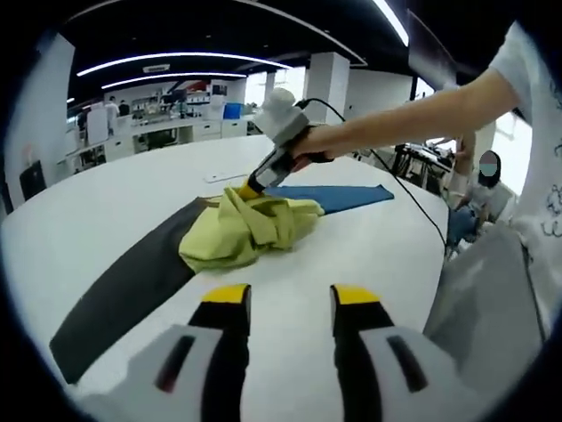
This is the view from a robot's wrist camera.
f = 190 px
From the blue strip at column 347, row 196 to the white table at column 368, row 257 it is 23.5 cm.
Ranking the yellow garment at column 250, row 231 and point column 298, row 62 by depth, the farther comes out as point column 298, row 62.
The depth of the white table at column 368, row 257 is 30.2 cm.
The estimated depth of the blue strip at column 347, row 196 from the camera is 50.0 cm.
